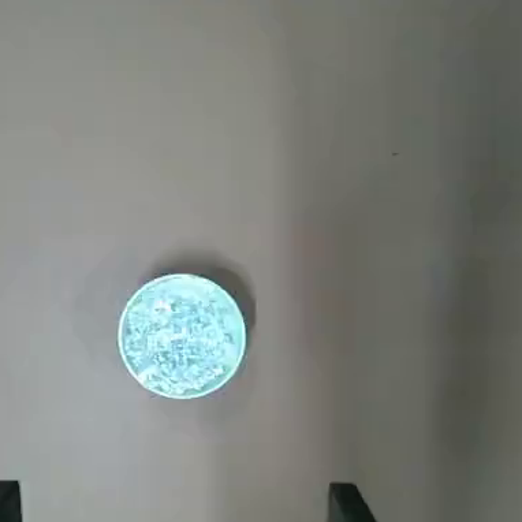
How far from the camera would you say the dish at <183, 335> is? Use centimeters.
58.2 centimeters

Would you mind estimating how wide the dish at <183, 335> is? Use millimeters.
138 millimeters

